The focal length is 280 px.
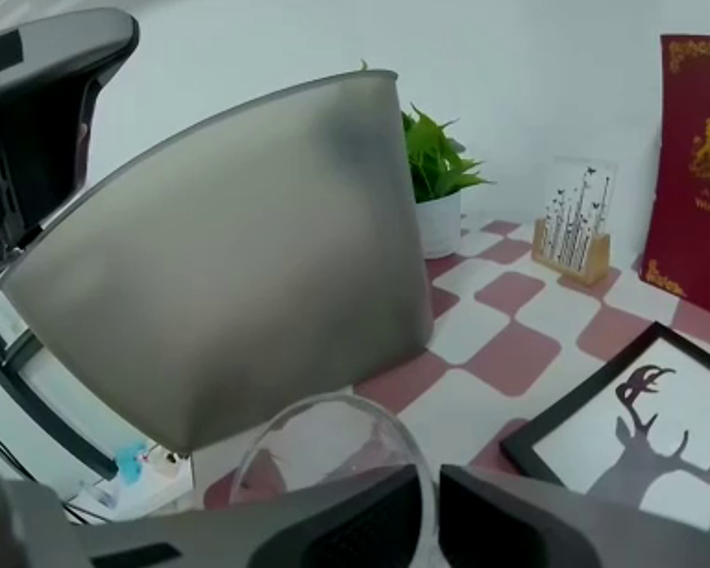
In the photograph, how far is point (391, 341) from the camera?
9.63 inches

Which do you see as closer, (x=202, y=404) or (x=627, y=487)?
(x=627, y=487)

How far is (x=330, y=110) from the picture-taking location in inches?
6.21

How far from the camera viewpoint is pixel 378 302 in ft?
0.736

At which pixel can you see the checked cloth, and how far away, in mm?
[514,358], 214 mm

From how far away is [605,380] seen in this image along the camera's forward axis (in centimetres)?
14.9

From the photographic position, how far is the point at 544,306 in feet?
0.842

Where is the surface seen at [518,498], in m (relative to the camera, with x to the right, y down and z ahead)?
(0.045, 0.063, 0.057)

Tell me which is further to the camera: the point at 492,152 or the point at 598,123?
the point at 492,152

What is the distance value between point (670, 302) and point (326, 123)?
36.7cm

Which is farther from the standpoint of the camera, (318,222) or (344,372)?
(344,372)

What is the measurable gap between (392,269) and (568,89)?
1.358ft

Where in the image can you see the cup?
[326, 450]

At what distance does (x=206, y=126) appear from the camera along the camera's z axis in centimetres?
14.5

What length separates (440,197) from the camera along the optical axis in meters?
0.389

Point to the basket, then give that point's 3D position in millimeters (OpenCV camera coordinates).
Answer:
(219, 276), at (-89, -6, 184)

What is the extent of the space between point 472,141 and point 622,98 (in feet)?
1.097

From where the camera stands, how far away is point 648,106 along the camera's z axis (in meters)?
0.204

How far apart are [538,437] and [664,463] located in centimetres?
8.9

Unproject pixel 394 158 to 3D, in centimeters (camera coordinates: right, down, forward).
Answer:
(2.4, -8.6, 18.5)
